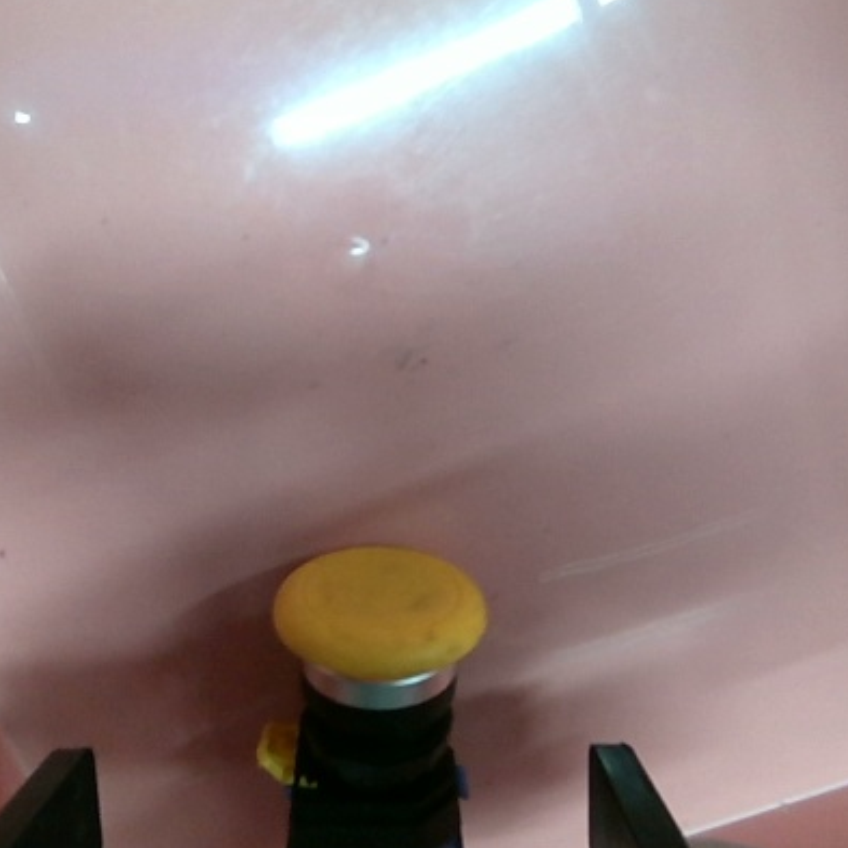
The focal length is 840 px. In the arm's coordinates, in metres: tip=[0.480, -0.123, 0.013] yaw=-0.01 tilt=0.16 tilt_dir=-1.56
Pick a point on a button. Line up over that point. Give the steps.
Button: pixel (376, 743)
Spot straight below the gripper: (344, 762)
Error right in the image ≈ 0.006 m
Error up in the image ≈ 0.008 m
Image right, in the arm's axes = (cos(yaw), sin(yaw)) = (cos(-0.01), sin(-0.01)) = (1.000, -0.010)
Image up, in the arm's axes = (-sin(yaw), cos(yaw)) = (0.010, 1.000)
Move = error right × image right + error up × image up = 0.006 × (1.000, -0.010) + 0.008 × (0.010, 1.000) = (0.006, 0.008) m
New position = tip + move = (0.480, -0.123) + (0.006, 0.008) = (0.486, -0.115) m
Length of the move = √(0.006² + 0.008²) = 0.010 m
Already lined up (within 0.02 m)? 0.010 < 0.02, so yes
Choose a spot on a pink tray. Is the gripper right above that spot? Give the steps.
Pink tray: pixel (462, 262)
Spot straight below the gripper: (344, 762)
Error right in the image ≈ 0.024 m
Error up in the image ≈ 0.094 m
Image right, in the arm's axes = (cos(yaw), sin(yaw)) = (cos(-0.01), sin(-0.01)) = (1.000, -0.010)
Image up, in the arm's axes = (-sin(yaw), cos(yaw)) = (0.010, 1.000)
Move = error right × image right + error up × image up = 0.024 × (1.000, -0.010) + 0.094 × (0.010, 1.000) = (0.025, 0.094) m
New position = tip + move = (0.480, -0.123) + (0.025, 0.094) = (0.505, -0.029) m
Length of the move = √(0.025² + 0.094²) = 0.097 m
Lined up (within 0.02 m)? 0.097 ≥ 0.02, so no
